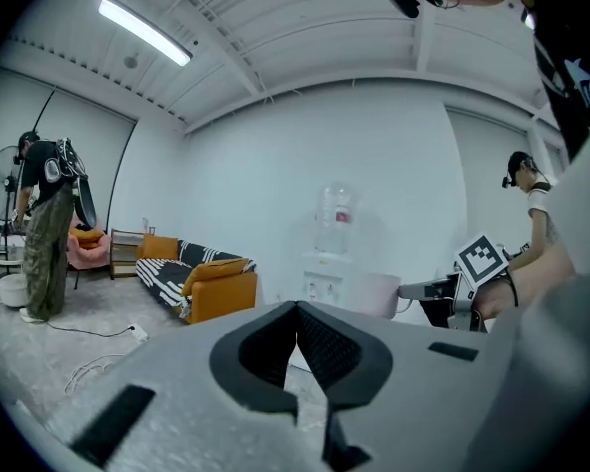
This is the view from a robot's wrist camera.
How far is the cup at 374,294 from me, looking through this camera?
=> Along the camera's viewing axis, the cup at 374,294 is 26.8 centimetres out.
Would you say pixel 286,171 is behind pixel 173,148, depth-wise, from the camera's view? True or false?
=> False
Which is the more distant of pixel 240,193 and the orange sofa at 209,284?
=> Between pixel 240,193 and the orange sofa at 209,284, the more distant from the lens is pixel 240,193.
